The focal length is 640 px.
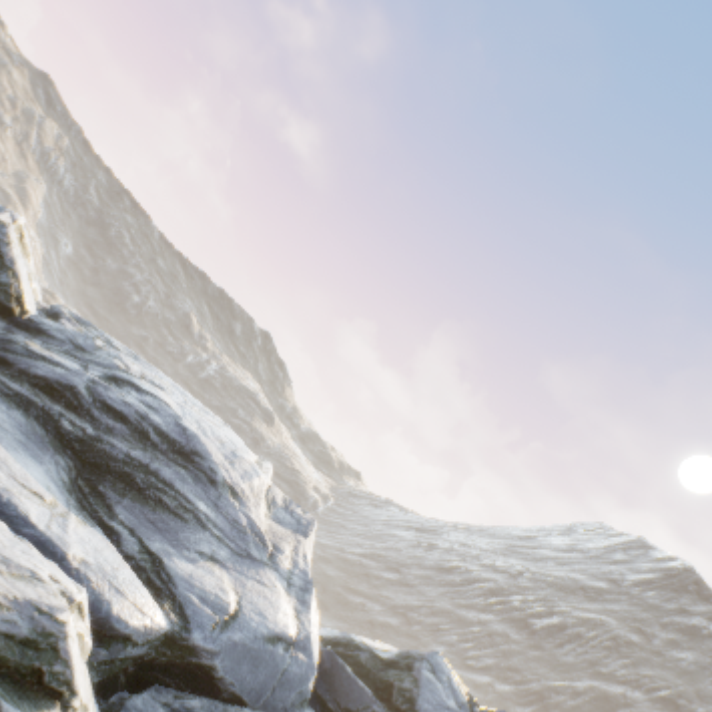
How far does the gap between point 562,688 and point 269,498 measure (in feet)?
240

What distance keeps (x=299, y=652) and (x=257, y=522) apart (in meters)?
4.46

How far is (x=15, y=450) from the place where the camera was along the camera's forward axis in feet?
44.0

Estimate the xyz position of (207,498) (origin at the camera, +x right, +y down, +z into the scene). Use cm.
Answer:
(-449, 428, 1823)

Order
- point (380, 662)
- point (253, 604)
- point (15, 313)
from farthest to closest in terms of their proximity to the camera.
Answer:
1. point (380, 662)
2. point (15, 313)
3. point (253, 604)

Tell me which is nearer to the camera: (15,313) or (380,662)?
(15,313)

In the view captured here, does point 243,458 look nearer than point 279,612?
No

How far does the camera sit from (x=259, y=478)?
21.8 metres

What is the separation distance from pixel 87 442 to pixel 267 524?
6574 mm

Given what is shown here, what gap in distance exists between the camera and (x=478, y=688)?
245ft

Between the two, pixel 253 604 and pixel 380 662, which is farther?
pixel 380 662

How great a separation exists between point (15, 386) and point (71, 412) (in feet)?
5.37

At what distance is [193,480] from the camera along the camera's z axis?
60.0 feet

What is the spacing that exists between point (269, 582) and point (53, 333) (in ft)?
35.8

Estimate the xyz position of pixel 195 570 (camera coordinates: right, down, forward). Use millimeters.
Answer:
(-4140, 5502, 15426)

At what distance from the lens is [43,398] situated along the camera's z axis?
1640cm

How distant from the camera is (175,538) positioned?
16087 millimetres

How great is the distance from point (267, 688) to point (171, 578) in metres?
3.81

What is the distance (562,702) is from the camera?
253 feet

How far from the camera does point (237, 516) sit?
61.5 feet

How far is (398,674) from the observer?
2120 centimetres

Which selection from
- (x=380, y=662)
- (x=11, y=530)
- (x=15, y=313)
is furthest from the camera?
(x=380, y=662)

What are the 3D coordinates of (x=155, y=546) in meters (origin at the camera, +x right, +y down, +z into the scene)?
(-5.05, 4.79, 15.02)
